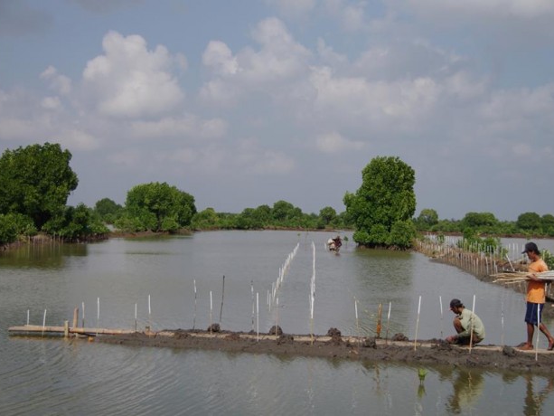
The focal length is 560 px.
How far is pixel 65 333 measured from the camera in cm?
1115

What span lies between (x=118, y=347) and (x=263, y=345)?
107 inches

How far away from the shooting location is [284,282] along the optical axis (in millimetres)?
21498

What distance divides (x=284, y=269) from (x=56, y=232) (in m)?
24.7

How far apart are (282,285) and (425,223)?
6025cm

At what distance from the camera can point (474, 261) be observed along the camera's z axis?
26885 mm

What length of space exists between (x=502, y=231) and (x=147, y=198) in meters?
42.2

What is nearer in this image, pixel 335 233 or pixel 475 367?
pixel 475 367

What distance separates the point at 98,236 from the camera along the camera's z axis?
1945 inches

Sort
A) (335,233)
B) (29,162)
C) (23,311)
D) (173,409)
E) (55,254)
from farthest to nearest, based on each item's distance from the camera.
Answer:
1. (335,233)
2. (29,162)
3. (55,254)
4. (23,311)
5. (173,409)

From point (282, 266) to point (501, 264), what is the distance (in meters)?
10.2

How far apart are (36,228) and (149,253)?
10596 mm

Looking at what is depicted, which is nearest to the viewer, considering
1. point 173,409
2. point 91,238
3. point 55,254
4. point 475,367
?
point 173,409

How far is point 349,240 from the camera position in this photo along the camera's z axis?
56851mm

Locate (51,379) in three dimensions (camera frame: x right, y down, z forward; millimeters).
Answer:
(-3540, 2685, 8817)

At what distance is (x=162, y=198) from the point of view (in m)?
68.5

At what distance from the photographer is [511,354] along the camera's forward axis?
31.4 ft

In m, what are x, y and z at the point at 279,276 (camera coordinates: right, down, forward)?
(0.11, 2.78, 22.77)

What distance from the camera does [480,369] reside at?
9.42m

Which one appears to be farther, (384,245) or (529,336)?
(384,245)

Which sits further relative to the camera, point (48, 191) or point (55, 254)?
point (48, 191)

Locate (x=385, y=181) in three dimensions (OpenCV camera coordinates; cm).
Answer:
(852, -209, 4384)

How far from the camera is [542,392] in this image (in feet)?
28.0
